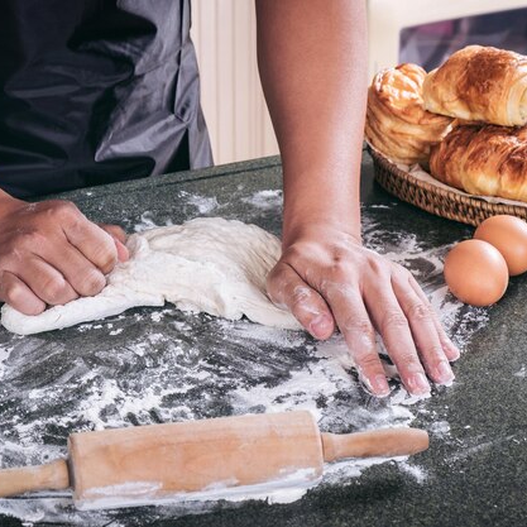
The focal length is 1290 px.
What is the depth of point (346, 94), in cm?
109.7
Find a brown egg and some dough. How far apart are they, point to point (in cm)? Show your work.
Brown egg: pixel (511, 240), depth ≈ 102.4 cm
Dough: pixel (180, 278), depth ≈ 100.4 cm
Offset in the image plane ≈ 26.5 cm
Depth offset = 102.4 − 100.4 = 2.0 cm
Total distance = √(offset in the image plane² + depth offset²) = √(26.5² + 2.0²) = 26.6 cm
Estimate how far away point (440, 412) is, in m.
0.86
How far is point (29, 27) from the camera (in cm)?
112.4
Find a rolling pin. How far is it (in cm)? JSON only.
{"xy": [188, 460], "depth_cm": 77.6}
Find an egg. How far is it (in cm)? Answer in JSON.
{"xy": [475, 273], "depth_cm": 98.4}
